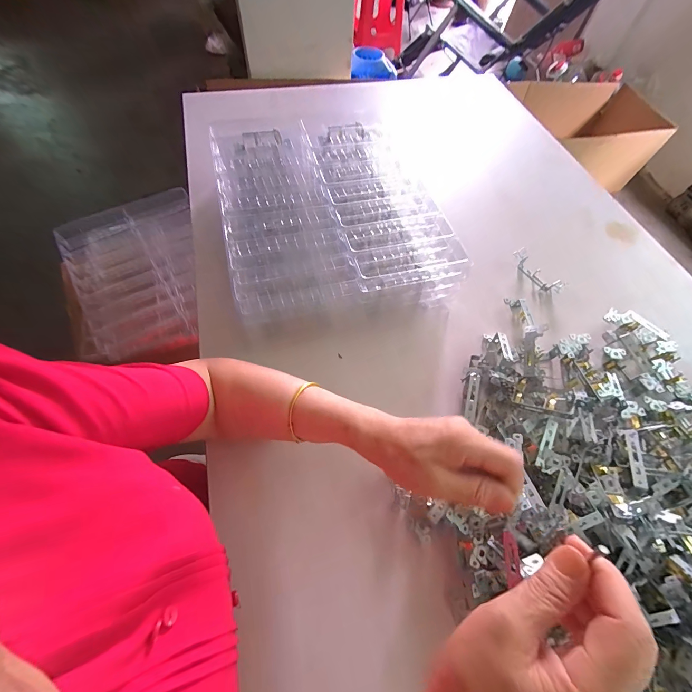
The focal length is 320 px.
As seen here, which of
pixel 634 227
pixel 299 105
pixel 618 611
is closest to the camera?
pixel 618 611

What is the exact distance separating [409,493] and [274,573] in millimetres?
193

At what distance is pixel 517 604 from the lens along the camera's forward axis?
19.4 cm

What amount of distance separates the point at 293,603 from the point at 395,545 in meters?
0.137

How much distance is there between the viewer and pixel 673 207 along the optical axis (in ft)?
6.540

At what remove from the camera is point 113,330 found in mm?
683

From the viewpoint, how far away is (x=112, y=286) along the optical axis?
78.0 centimetres

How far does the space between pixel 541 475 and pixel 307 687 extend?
1.142ft

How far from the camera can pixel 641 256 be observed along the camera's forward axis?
0.632 meters

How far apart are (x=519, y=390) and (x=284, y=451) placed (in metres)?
0.331

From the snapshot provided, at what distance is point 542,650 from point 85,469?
1.001 ft

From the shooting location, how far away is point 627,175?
6.147 feet

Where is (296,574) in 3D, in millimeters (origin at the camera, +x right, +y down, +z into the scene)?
(-61, 278, 394)

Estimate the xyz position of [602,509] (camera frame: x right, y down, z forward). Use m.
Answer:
(0.278, 0.177, 0.352)

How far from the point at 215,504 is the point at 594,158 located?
231.3 cm

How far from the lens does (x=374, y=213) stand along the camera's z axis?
21.53 inches

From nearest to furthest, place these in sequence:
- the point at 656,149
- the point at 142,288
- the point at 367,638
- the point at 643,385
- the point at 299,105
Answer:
the point at 367,638
the point at 643,385
the point at 142,288
the point at 299,105
the point at 656,149

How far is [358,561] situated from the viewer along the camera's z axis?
1.278 ft

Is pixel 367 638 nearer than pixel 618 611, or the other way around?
pixel 618 611

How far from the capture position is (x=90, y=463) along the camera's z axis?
8.88 inches

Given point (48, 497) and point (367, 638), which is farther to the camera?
point (367, 638)

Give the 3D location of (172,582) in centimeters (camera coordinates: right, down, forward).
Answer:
(-12.6, 17.2, 23.5)
